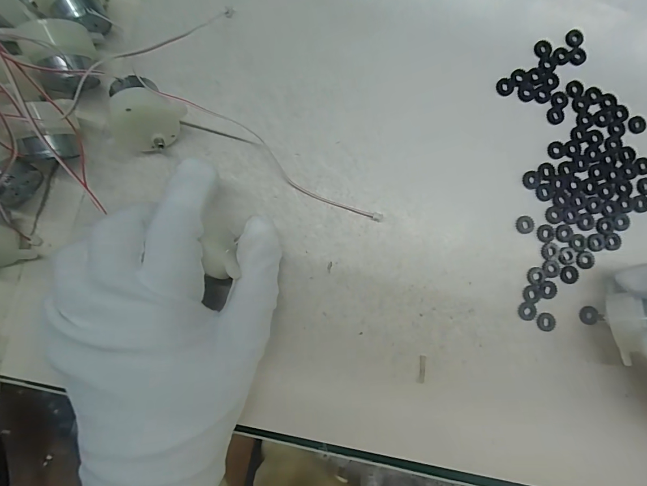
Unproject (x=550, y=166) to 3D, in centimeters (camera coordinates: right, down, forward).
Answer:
(13.8, -4.6, 20.1)

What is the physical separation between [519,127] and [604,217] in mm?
76

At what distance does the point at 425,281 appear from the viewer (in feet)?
0.64

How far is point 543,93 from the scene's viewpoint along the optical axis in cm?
20.5

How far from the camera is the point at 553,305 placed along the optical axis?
198mm

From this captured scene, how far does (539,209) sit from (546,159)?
3.1cm

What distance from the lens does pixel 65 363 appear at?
14.1 cm

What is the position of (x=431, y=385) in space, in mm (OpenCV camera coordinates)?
(61, 81, 187)

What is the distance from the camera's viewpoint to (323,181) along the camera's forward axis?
194 millimetres

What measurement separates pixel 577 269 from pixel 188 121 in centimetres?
24.8

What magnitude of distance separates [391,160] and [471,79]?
0.239ft

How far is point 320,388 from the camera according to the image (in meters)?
0.19

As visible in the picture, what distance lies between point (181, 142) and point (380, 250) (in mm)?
131

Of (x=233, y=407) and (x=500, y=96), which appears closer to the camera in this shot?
(x=233, y=407)

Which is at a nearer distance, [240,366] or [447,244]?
[240,366]

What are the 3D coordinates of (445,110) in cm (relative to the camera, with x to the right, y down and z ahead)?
(7.6, -8.2, 20.3)

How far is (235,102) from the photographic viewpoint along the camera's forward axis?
194 mm

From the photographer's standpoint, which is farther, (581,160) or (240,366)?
(581,160)

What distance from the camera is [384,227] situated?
7.65 inches

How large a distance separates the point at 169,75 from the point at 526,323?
255 millimetres

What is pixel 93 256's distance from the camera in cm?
14.0
